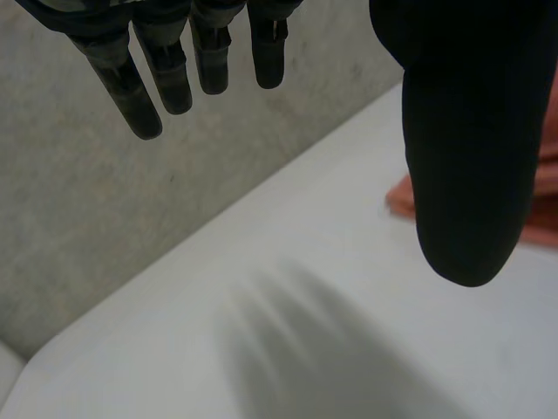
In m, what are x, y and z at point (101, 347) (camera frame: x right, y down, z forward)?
(-0.216, 0.164, 0.412)

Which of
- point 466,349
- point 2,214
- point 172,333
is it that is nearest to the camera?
point 466,349

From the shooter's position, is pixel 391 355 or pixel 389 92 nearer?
pixel 391 355

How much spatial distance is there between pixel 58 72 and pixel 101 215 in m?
0.222

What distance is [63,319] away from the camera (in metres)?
0.561

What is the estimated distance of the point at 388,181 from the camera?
0.399 meters

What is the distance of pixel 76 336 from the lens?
19.59 inches

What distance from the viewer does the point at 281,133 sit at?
0.653 meters

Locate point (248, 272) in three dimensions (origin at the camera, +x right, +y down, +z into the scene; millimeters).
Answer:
(-34, 67, 378)

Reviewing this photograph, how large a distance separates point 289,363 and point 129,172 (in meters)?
0.450

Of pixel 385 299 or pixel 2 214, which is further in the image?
pixel 2 214

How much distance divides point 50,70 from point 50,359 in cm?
41.8

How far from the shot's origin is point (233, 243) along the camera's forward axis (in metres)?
0.478

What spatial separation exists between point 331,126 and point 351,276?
46.8 centimetres

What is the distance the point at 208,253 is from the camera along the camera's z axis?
496 mm

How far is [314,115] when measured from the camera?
673mm

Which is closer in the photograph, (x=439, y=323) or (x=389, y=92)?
(x=439, y=323)

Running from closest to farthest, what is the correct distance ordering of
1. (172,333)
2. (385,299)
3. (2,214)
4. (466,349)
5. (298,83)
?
(466,349) < (385,299) < (172,333) < (2,214) < (298,83)

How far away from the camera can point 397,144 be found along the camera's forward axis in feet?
1.556

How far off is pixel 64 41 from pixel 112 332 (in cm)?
42.3

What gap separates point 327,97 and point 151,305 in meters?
0.494

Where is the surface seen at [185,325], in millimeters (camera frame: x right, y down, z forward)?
(-97, 116, 352)

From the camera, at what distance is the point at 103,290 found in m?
0.577
